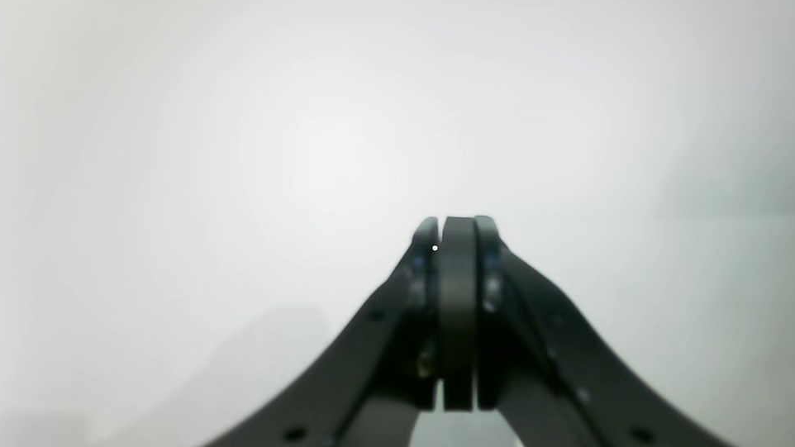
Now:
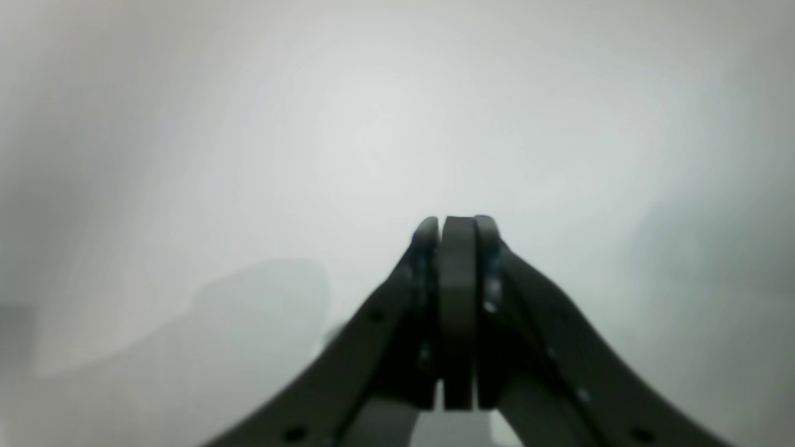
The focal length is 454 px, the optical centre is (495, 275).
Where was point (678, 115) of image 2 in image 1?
[539, 64]
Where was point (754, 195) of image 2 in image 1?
[640, 126]
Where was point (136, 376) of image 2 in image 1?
[53, 433]
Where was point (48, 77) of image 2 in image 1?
out of view
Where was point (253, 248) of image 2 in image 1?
[136, 287]
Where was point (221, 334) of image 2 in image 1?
[126, 376]
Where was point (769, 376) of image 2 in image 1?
[704, 302]
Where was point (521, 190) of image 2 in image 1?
[395, 173]
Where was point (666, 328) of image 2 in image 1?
[582, 277]
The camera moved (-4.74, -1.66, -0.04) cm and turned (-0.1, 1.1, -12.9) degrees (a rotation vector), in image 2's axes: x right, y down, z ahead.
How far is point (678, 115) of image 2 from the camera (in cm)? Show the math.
Same point in image 1: (539, 64)
Lens distortion: small
With the camera's turn undone = (539, 64) rotated by (0.1, -1.1, 12.9) degrees = (576, 78)
Shift in x = 576 - 678 = -102 px
Pixels from centre = 576 - 495 = 81 px
Depth = (focal length * move right - pixels from centre * move ahead) / shift = (454 * (-4.74) - 81 * (-0.04)) / (-102) = (-2151.96 - (-3.24)) / (-102) = -2148.72 / (-102) = 21.1 cm
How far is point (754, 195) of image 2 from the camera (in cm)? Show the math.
Same point in image 1: (640, 126)
Lens distortion: small
With the camera's turn undone = (640, 126) rotated by (0.1, -1.1, 12.9) degrees = (660, 161)
Shift in x = 660 - 754 = -94 px
Pixels from centre = 660 - 495 = 165 px
Depth = (focal length * move right - pixels from centre * move ahead) / shift = (454 * (-4.74) - 165 * (-0.04)) / (-94) = (-2151.96 - (-6.6)) / (-94) = -2145.36 / (-94) = 22.8 cm
